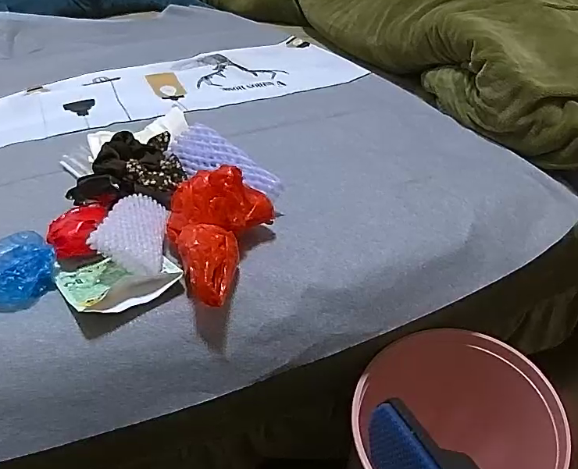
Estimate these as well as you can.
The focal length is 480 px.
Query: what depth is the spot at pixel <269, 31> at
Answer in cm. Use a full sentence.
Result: Along the camera's viewing axis, the spot at pixel <269, 31> is 117.6 centimeters out.
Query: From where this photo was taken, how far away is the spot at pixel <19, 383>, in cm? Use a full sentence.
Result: In this image, the depth of the spot at pixel <19, 383> is roughly 32.2 centimeters.
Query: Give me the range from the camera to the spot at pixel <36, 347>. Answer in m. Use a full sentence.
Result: The range from the camera to the spot at pixel <36, 347> is 0.337 meters.
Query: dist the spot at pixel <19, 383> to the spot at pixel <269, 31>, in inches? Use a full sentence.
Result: Measured in 3D, the distance from the spot at pixel <19, 383> to the spot at pixel <269, 31> is 42.7 inches.
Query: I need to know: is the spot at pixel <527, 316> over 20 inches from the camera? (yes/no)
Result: yes
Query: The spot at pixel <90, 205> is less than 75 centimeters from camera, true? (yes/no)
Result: yes
